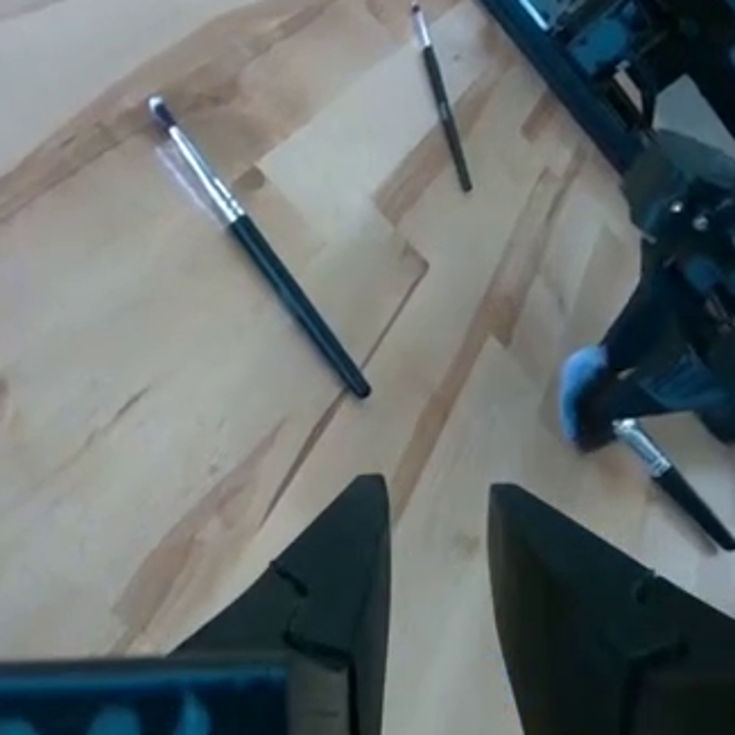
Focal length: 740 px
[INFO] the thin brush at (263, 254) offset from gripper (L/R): 0.06 meters left
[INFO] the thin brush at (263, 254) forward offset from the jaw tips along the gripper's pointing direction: 0.18 meters
